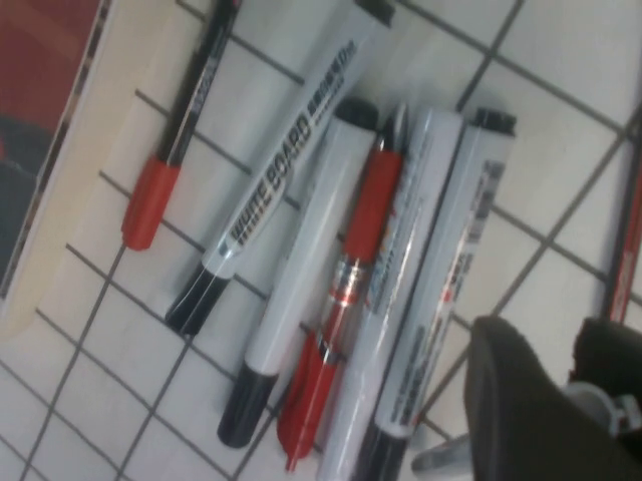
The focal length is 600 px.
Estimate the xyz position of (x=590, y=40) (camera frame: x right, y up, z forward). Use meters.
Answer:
(0.085, 0.064, 0.188)

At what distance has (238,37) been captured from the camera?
0.232 meters

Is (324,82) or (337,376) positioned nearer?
(324,82)

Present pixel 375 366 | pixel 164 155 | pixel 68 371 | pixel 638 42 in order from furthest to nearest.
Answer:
pixel 68 371
pixel 164 155
pixel 375 366
pixel 638 42

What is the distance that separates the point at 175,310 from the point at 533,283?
0.138 m

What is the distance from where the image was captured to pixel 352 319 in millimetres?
225

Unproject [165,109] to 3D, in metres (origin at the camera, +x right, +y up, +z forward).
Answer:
(-0.061, 0.057, 0.250)

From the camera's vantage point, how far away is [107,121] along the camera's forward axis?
24.9cm

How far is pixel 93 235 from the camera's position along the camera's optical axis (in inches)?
10.88

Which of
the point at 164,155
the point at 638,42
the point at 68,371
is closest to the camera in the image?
the point at 638,42

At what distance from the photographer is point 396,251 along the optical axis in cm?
21.0

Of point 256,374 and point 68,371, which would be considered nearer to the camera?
point 256,374

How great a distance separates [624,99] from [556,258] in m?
0.053

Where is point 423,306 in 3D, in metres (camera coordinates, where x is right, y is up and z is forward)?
(0.038, -0.020, 0.208)

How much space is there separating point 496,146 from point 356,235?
2.23 inches

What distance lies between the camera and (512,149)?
0.201m

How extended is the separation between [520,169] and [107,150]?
0.169 meters

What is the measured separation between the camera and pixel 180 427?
0.275m

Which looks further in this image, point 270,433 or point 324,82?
point 270,433

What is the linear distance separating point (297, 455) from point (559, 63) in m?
0.171

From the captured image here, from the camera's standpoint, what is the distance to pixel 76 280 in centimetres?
28.5

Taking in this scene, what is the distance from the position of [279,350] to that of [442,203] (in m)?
0.085

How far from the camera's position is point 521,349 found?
9.8cm
